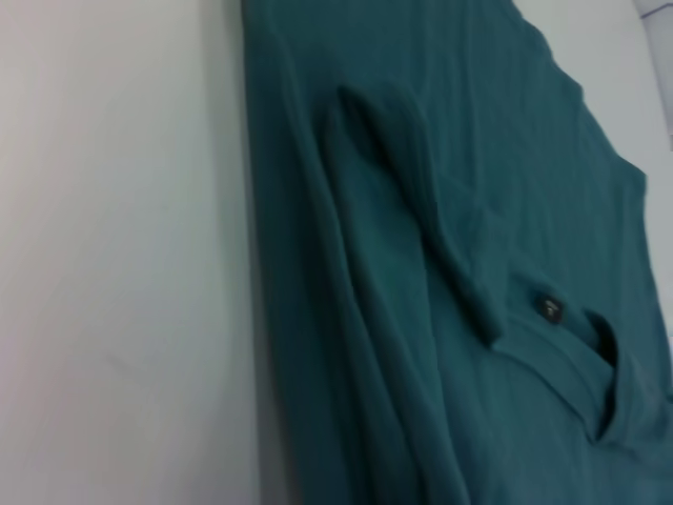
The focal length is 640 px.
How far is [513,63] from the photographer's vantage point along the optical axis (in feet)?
1.539

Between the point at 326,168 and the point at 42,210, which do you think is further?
the point at 326,168

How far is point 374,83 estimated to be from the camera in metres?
0.302

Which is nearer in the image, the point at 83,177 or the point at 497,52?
the point at 83,177

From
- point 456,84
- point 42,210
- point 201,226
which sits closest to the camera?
point 42,210

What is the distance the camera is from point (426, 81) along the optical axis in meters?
0.350

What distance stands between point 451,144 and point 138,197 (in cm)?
21.4

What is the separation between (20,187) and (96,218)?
20mm

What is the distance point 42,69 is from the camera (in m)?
0.169

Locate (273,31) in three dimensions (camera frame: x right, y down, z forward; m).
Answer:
(-0.022, -0.088, 0.250)

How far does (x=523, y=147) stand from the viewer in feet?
1.437

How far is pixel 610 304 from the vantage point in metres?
0.480

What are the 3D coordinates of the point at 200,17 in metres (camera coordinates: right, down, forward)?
(-0.044, -0.082, 0.221)

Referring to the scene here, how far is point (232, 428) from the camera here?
187 mm

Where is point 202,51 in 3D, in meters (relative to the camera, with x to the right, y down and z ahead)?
(-0.043, -0.069, 0.217)

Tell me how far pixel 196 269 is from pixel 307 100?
0.099 m

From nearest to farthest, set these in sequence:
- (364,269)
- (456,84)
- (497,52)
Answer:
(364,269), (456,84), (497,52)

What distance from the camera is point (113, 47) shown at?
0.620ft

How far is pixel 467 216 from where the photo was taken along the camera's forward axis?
13.20 inches

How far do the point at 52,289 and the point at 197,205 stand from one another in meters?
0.054

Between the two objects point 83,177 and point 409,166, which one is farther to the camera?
point 409,166

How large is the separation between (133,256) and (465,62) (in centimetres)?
28.9

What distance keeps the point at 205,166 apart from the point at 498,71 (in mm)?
302
